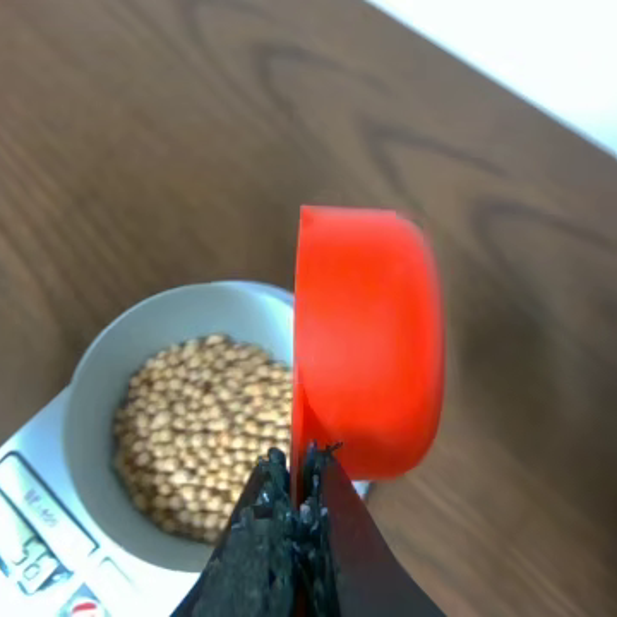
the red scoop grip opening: 1.2 inches
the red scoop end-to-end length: 2.2 inches
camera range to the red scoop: 4.2 inches
